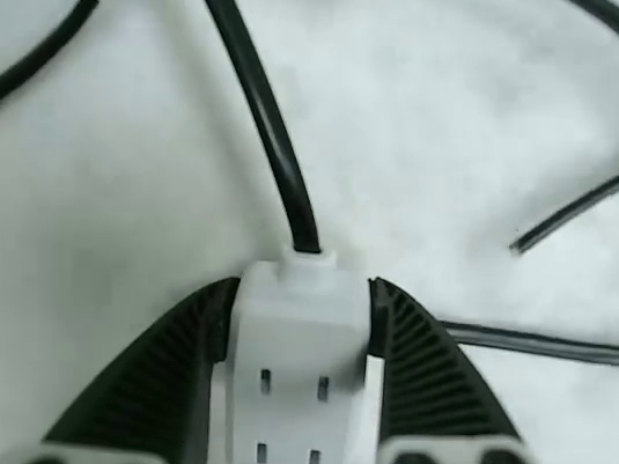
Estimate how far from the lens the outlet socket at (296, 393) is.
A: 6 centimetres B: 23 centimetres C: 12 centimetres
C
please estimate depth for the point at (532, 101)
A: 12 centimetres B: 24 centimetres C: 17 centimetres D: 8 centimetres
A
Checking: how far is the point at (399, 319) from my camera right now?
A: 20 centimetres B: 68 centimetres C: 11 centimetres D: 37 centimetres
C
